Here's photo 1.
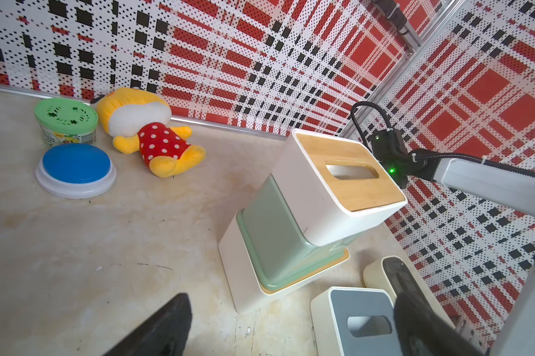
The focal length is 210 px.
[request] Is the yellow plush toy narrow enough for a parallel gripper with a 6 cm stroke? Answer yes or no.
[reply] no
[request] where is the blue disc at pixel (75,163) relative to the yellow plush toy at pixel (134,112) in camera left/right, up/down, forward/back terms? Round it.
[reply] left: 4 cm / down: 9 cm / back: 6 cm
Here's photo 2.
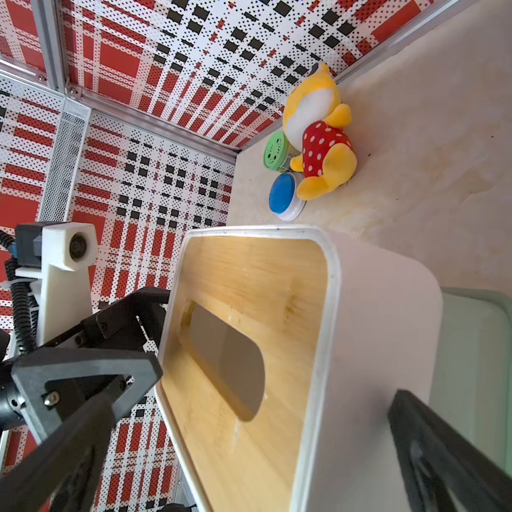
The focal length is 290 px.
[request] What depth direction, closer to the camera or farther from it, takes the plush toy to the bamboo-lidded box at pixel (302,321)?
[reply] closer
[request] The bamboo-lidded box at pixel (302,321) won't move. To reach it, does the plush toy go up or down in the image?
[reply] down
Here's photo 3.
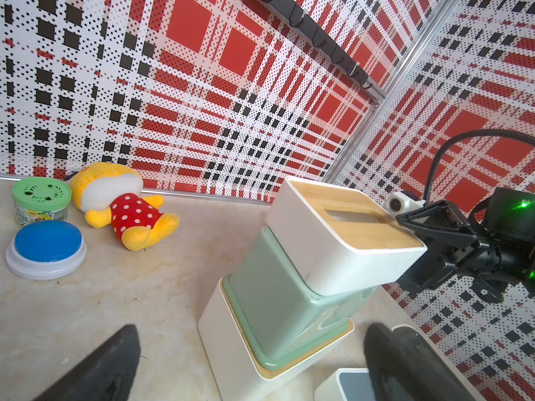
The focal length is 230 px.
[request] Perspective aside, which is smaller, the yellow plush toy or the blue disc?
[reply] the blue disc
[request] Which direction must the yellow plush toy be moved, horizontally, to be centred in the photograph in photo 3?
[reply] right
